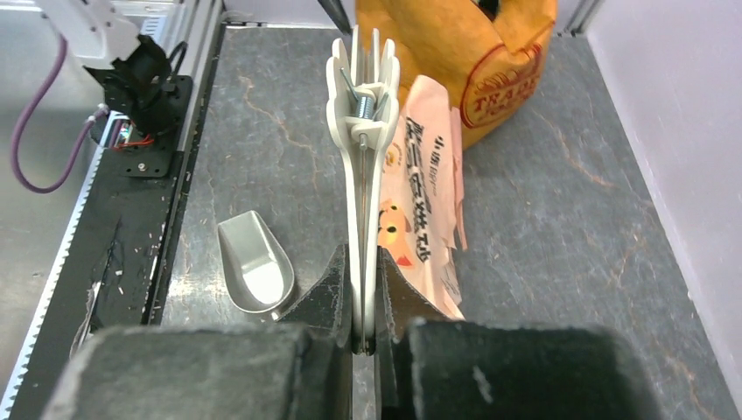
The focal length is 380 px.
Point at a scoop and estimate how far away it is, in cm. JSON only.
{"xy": [258, 270], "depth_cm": 49.4}
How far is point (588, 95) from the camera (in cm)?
67.6
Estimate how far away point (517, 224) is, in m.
0.55
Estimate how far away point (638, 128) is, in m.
0.63
